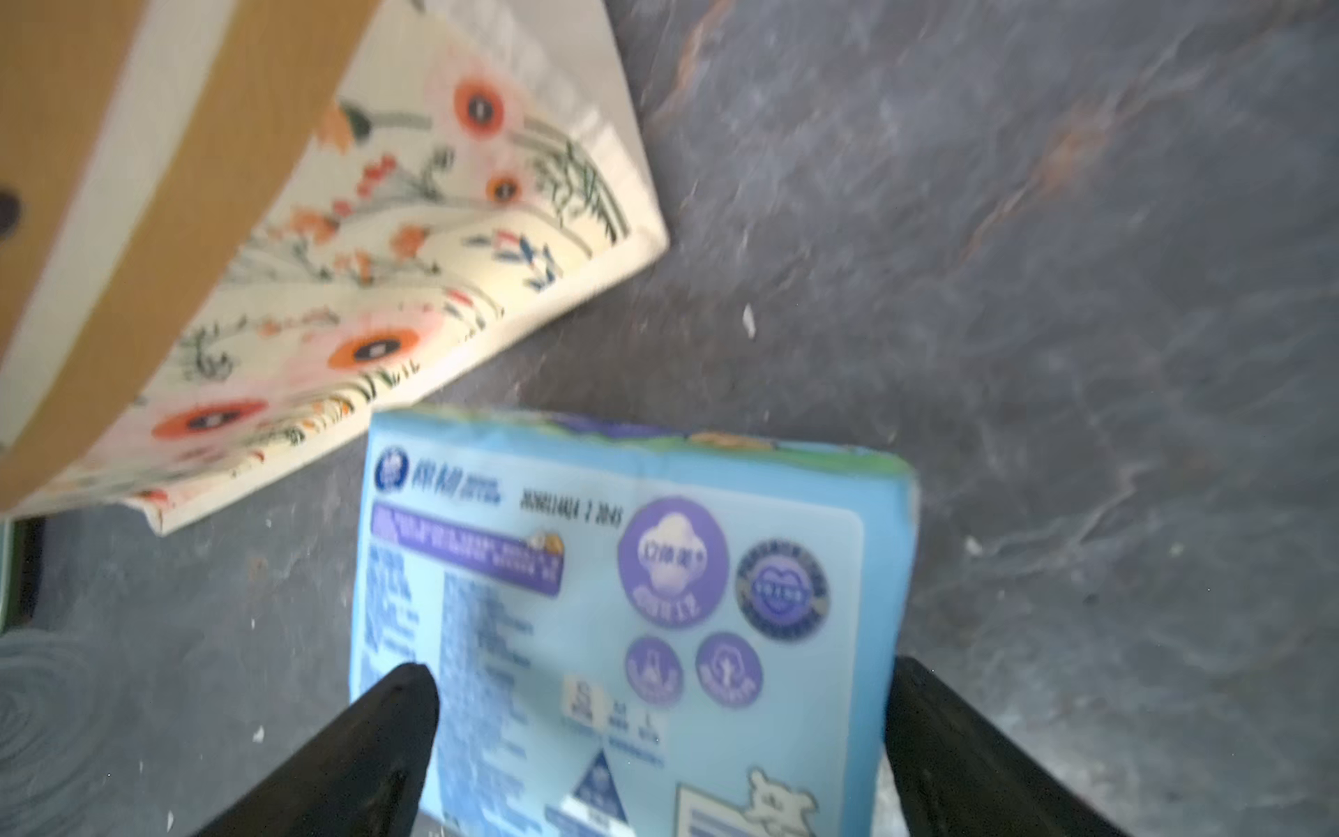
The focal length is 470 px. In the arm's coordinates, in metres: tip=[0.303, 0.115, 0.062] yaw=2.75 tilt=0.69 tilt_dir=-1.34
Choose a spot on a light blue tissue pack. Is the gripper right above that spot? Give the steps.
Light blue tissue pack: pixel (644, 591)
Where the gripper would land: (658, 684)
Gap right in the picture: about 0.000 m
Gap up in the picture: about 0.019 m
Picture right, in the arm's axes = (cos(yaw), sin(yaw)) = (cos(2.75), sin(2.75)) = (-0.924, 0.382)
Picture up, in the arm's axes = (-sin(yaw), cos(yaw)) = (-0.382, -0.924)
Move = gap right * picture right + gap up * picture up = 0.000 * (-0.924, 0.382) + 0.019 * (-0.382, -0.924) = (-0.007, -0.018) m
Goal = tip + move = (0.303, 0.115) + (-0.007, -0.018) = (0.296, 0.097) m
Distance to move = sqrt((-0.007)^2 + (-0.018)^2) = 0.019 m
Lined up (within 0.02 m)? 0.019 < 0.02, so yes
